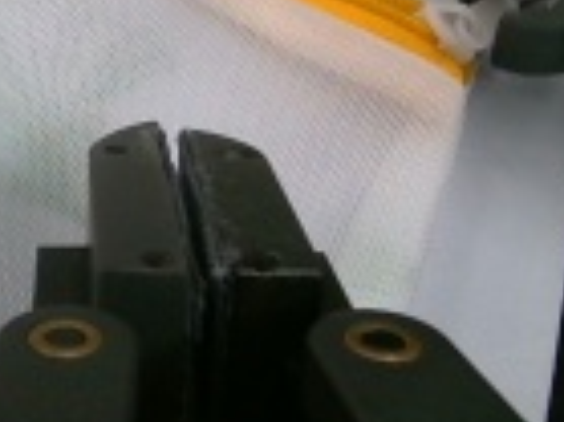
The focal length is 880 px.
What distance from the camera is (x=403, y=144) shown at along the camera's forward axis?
0.143m

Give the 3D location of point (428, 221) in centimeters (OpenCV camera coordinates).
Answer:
(2.1, 0.1, 14.1)

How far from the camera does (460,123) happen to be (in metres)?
0.153

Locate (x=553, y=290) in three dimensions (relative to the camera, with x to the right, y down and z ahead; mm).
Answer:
(41, 12, 150)

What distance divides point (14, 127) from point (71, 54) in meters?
0.015

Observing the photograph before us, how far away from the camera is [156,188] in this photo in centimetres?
8.3

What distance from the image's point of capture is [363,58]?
14.6 centimetres

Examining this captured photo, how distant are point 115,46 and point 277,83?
26 millimetres

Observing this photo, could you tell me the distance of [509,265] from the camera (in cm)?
14.7

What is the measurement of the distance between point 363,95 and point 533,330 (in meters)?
0.043

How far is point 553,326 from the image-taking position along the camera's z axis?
0.147 m

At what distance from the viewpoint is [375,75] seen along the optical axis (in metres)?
0.146

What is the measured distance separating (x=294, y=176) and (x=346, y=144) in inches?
0.55

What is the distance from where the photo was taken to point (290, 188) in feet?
0.403

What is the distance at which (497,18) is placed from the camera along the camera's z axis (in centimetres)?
15.0

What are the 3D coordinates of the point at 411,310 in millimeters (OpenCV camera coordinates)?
(17, 13, 126)
